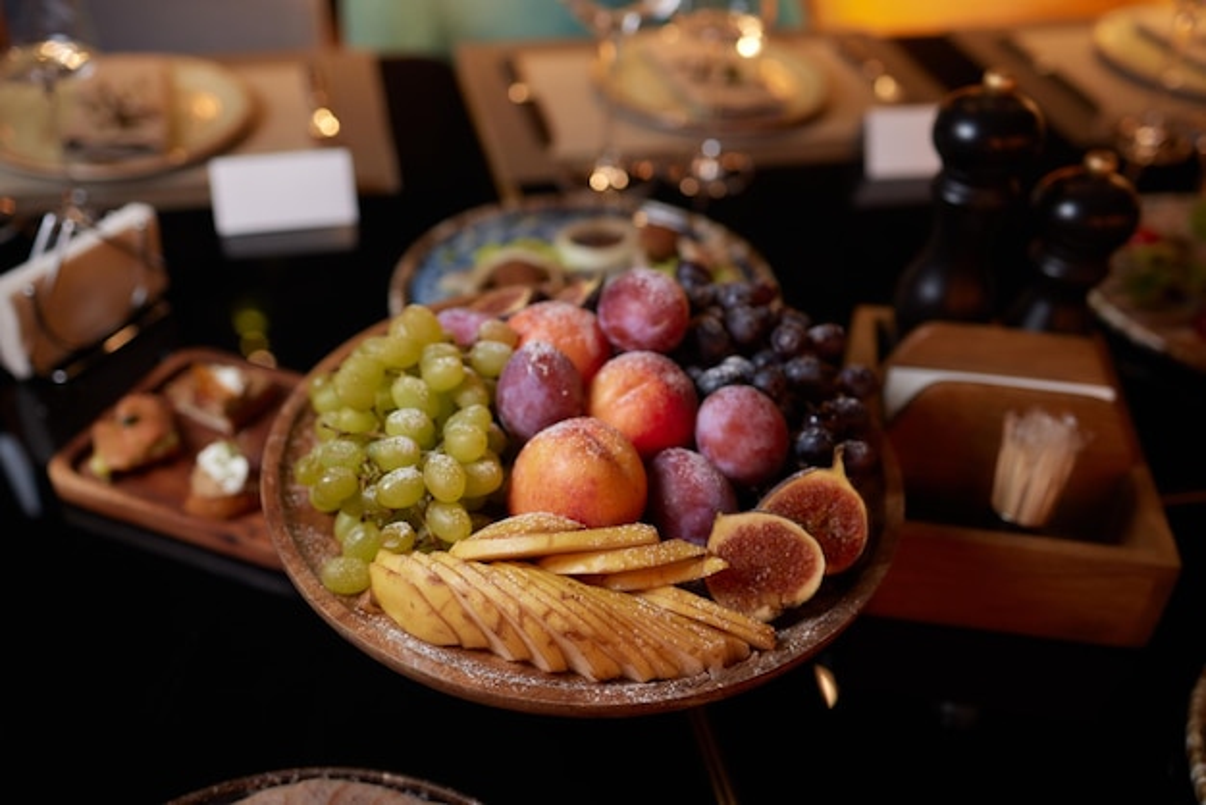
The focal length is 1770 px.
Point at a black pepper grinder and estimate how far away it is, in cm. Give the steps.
Location: (971, 201)
Edges: (937, 318), (1008, 76)
Span in pixels = √((1008 - 937)² + (318 - 76)²) = 252 px
Physical span ≈ 16.4 cm
Distance = focal length · physical span / span in pixels = 1770 · 16.4 / 252 = 115.2 cm
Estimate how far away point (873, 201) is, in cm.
154.6
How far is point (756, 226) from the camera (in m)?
1.51
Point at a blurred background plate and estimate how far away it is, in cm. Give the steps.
Location: (544, 226)
Edges: (405, 253), (740, 237)
Span in pixels = √((740 - 405)² + (253 - 237)²) = 335 px
Physical span ≈ 27.1 cm
Distance = focal length · physical span / span in pixels = 1770 · 27.1 / 335 = 143.2 cm
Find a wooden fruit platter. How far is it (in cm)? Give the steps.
Location: (521, 676)
Edges: (278, 549), (821, 648)
Span in pixels = √((821 - 278)² + (648 - 549)²) = 552 px
Physical span ≈ 28.5 cm
Distance = focal length · physical span / span in pixels = 1770 · 28.5 / 552 = 91.4 cm
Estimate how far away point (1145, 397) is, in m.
1.30
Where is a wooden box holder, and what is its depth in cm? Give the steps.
Location: (956, 470)
Edges: (883, 309), (1118, 644)
Span in pixels = √((1118 - 883)² + (644 - 309)²) = 409 px
Physical span ≈ 25.3 cm
Distance = focal length · physical span / span in pixels = 1770 · 25.3 / 409 = 109.5 cm
